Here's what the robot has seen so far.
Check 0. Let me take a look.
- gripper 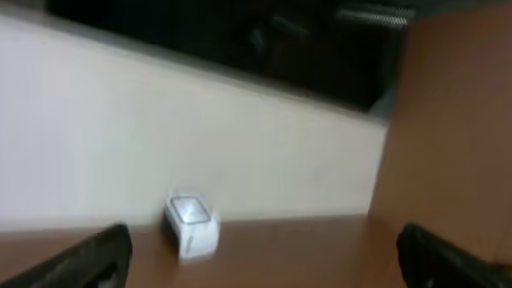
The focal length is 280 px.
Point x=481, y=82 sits 31.7 inches from the camera.
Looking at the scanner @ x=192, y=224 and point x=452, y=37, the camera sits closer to the scanner @ x=192, y=224.
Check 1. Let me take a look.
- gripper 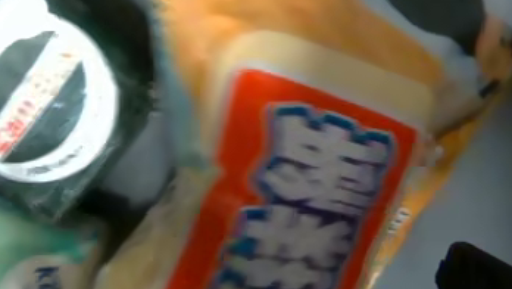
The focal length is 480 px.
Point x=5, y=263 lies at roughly 6.1 inches from the camera.
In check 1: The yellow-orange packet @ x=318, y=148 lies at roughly 3.3 inches from the camera.
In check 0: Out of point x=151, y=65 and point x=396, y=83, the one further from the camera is point x=396, y=83.
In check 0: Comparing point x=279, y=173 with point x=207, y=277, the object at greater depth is point x=279, y=173.
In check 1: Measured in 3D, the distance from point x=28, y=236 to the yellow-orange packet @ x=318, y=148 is 4.6 inches.
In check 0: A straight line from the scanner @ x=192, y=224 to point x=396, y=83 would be 35.4 inches long.
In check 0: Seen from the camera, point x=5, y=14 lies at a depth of 17.3 inches.
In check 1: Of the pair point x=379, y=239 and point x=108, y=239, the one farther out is point x=108, y=239.
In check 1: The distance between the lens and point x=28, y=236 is 6.1 inches.
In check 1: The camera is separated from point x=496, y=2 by 4.0 inches.
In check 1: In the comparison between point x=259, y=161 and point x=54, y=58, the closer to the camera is point x=259, y=161.
